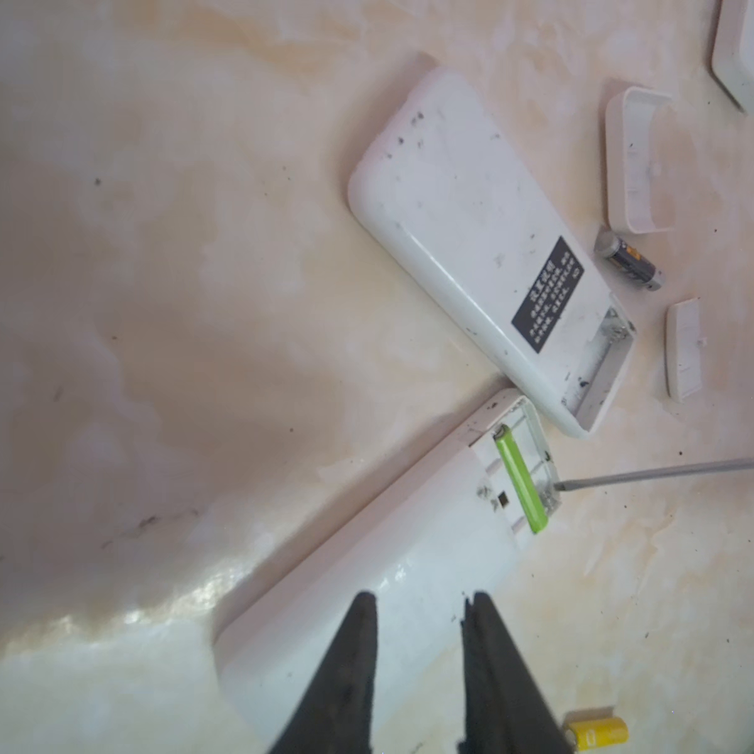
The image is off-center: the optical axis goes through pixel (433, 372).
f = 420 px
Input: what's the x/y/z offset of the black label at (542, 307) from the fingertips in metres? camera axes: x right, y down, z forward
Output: [0.044, -0.074, 0.054]
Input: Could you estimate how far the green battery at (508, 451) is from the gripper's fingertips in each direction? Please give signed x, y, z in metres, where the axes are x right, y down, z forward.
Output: [0.032, -0.026, 0.056]
